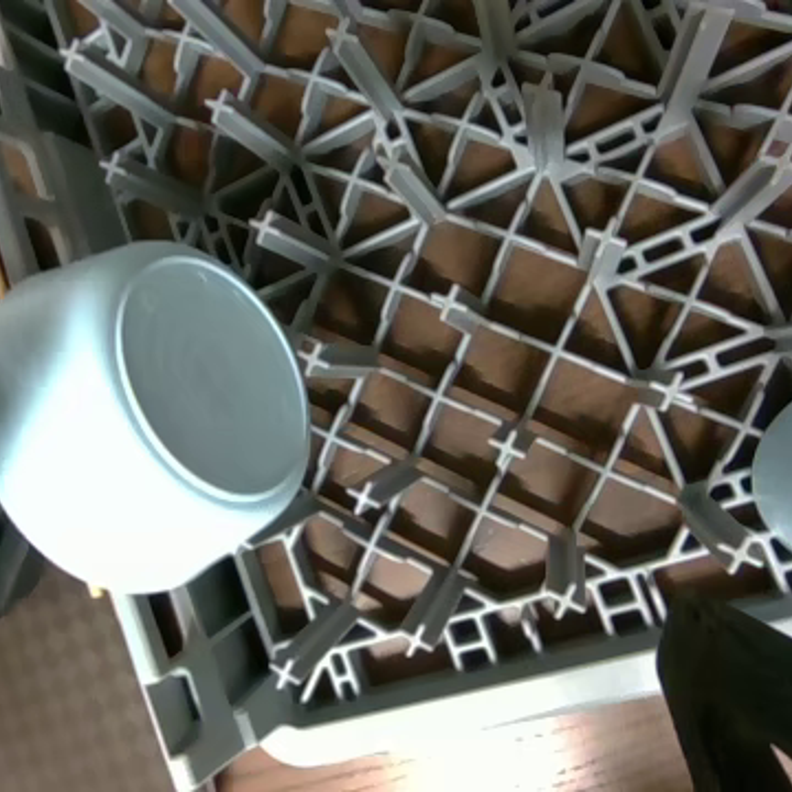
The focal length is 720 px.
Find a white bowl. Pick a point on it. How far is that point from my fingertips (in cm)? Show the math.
Where the fingertips would meet: at (295, 654), depth ≈ 9.5 cm
White bowl: at (135, 388), depth ≈ 19.3 cm
Forward = object depth − fingertip depth = 19.3 − 9.5 = 9.8 cm
Right of the fingertips ≈ -4.3 cm
Down from the fingertips ≈ -3.6 cm
Straight-line distance = √(forward² + right² + down²) = √(9.8² + (-4.3)² + (-3.6)²) = 11.3 cm
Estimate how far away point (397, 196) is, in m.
0.33
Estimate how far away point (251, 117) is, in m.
0.29
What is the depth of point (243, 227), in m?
0.35
